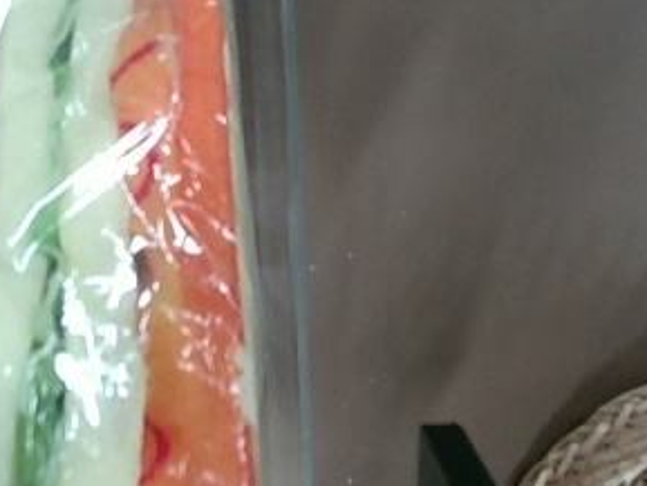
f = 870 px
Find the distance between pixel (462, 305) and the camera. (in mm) The camera is 407mm from pixel (462, 305).
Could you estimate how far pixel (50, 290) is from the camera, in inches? 5.7in, roughly.
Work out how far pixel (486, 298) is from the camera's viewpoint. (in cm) The depth is 40.8cm.
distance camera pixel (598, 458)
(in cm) Maybe 39.3cm.
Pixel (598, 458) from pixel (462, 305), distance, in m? Approximately 0.084m.
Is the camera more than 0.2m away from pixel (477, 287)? Yes
